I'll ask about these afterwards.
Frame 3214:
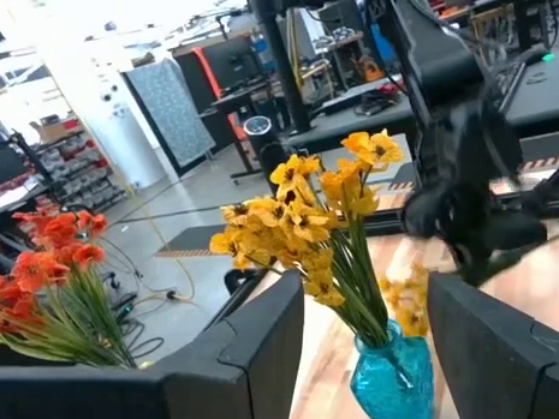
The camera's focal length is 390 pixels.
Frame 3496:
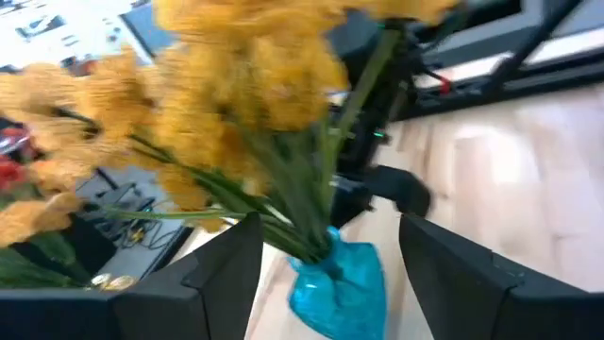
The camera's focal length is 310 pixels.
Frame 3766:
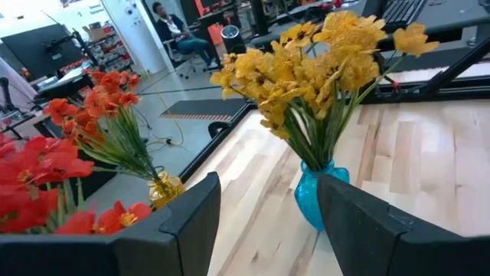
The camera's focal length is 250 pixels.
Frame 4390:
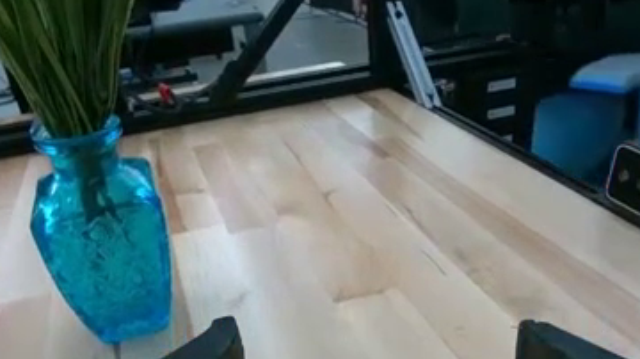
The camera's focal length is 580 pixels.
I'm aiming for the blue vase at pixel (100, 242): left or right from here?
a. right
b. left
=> b.
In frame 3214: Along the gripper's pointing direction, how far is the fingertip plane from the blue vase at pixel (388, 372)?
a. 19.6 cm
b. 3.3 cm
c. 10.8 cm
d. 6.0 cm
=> a.
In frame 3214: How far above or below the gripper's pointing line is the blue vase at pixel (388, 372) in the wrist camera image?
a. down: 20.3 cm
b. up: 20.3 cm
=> a.
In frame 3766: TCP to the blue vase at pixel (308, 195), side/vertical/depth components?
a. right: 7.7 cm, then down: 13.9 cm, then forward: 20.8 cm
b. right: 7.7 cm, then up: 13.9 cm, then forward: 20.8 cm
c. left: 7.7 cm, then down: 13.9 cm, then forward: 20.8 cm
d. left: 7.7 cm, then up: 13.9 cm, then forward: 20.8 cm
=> a.
